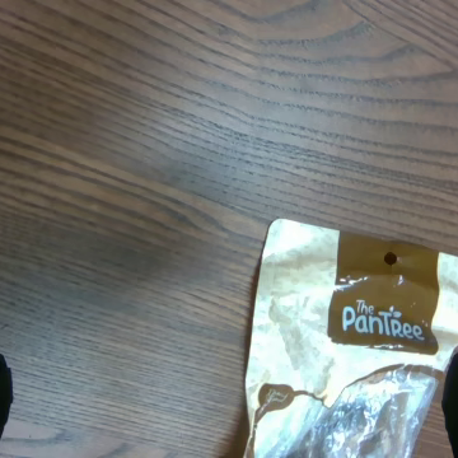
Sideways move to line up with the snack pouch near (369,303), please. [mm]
94 millimeters to the right
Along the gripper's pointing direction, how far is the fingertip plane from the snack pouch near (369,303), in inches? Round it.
6 inches
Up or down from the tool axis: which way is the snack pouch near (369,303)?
down
